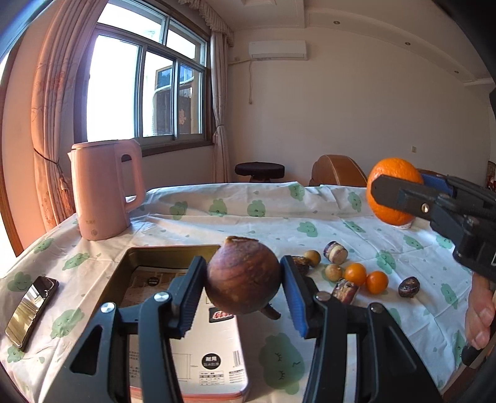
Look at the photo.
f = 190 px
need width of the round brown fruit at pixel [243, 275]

Probably around 4.3 cm.

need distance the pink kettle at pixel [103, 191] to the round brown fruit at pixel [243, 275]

About 38.0 cm, straight-line.

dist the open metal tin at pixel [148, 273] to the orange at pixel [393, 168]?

Somewhere around 30.7 cm.

